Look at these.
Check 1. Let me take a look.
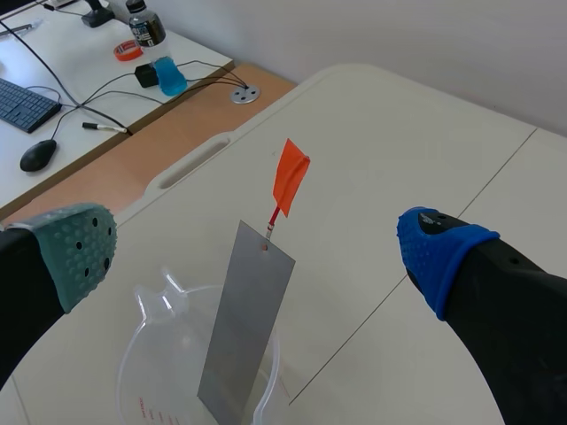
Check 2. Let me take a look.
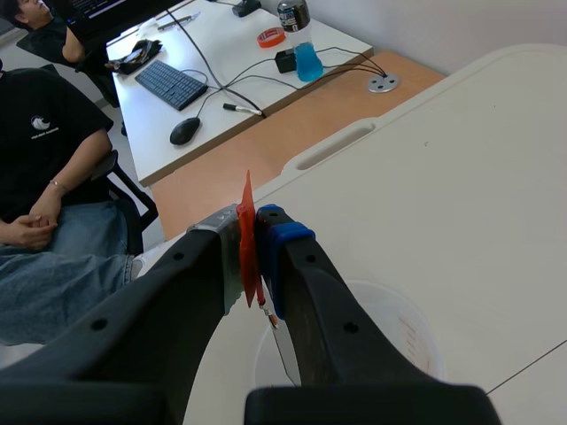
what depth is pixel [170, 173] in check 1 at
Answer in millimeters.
417
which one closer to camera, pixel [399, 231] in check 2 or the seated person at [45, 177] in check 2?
pixel [399, 231] in check 2
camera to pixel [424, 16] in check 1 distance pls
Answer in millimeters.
507
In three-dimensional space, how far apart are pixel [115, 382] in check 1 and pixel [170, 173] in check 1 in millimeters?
231
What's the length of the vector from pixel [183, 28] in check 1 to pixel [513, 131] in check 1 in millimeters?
1048
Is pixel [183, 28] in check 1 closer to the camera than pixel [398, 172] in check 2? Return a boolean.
False
